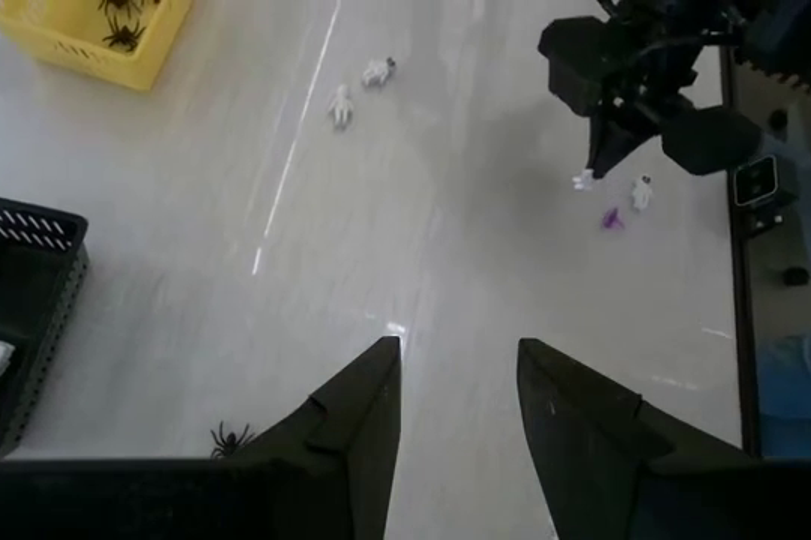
To set a sponge in the same half of the image as the black spider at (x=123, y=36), should the robot put it in the left or right half?
=> left
Relative to the black spider, is a rightward gripper move in the camera view a move toward or away from it?
=> away from
